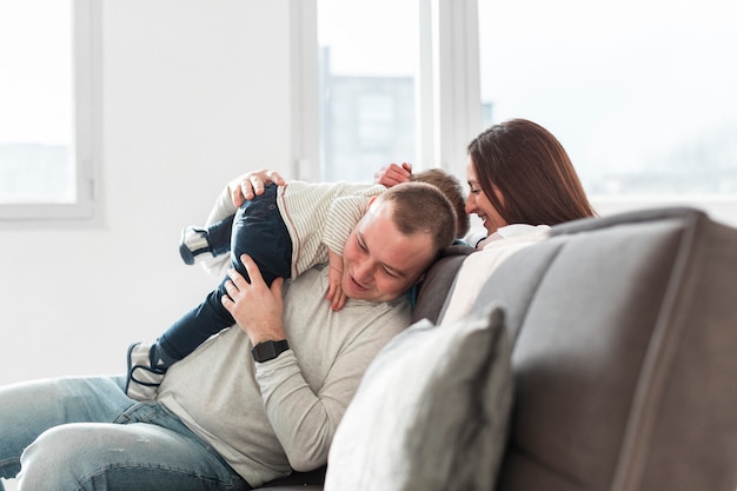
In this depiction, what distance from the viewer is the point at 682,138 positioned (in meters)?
3.78

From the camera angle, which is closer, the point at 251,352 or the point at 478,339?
the point at 478,339

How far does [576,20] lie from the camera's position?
3650mm

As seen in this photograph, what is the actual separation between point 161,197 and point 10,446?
61.2 inches

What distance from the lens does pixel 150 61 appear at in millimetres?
3133

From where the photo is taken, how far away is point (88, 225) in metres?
3.10

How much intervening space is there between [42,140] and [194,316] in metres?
1.76

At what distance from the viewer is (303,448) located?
1472 mm

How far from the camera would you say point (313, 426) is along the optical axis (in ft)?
4.82

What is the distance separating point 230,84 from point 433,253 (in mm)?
1844

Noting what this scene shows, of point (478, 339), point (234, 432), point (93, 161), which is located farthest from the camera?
point (93, 161)

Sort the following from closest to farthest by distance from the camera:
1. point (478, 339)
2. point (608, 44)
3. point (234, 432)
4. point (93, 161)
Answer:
point (478, 339)
point (234, 432)
point (93, 161)
point (608, 44)

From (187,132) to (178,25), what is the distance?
423 mm

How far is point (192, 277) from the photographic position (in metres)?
3.16

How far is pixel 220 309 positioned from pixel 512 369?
3.05ft

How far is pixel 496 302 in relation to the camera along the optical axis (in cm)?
112

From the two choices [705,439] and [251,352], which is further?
[251,352]

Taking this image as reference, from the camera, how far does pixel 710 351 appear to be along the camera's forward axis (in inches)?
33.5

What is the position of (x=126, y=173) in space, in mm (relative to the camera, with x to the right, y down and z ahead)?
(-942, -279, 3119)

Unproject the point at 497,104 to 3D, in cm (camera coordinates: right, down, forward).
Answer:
(57, -63, 356)

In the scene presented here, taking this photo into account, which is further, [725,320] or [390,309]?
[390,309]

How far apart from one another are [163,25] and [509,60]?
4.91 ft

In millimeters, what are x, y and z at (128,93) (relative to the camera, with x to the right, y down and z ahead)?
(-932, -591, 3117)
